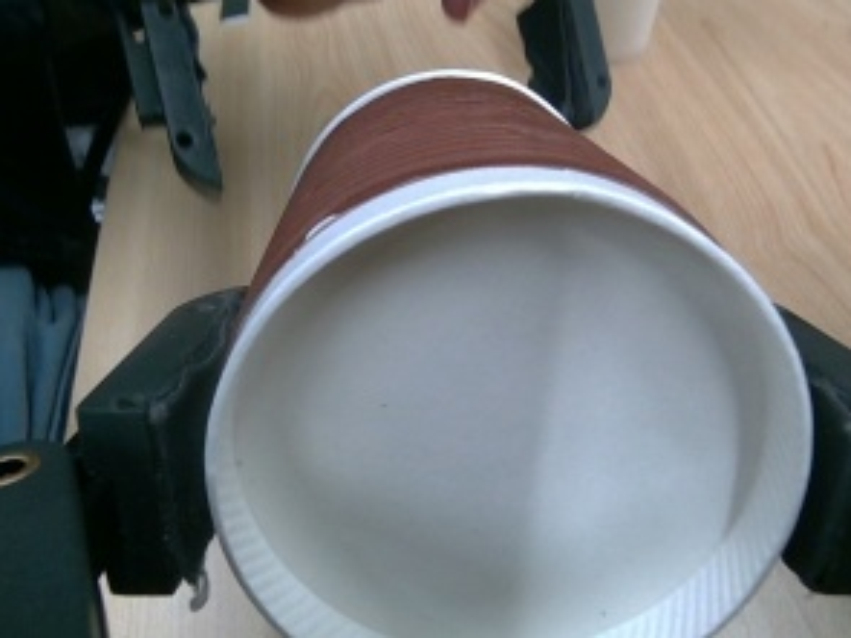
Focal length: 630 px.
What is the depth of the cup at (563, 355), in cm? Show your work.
Physical span ≈ 5.8 cm
Endpoints: (229, 355), (797, 355)
Span in pixels = 797 - 229 = 568 px
Distance from the camera = focal length * physical span / span in pixels = 630 * 5.8 / 568 = 6.4 cm
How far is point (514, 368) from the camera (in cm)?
6.7
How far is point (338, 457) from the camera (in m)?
0.070
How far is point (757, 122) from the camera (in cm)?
30.3
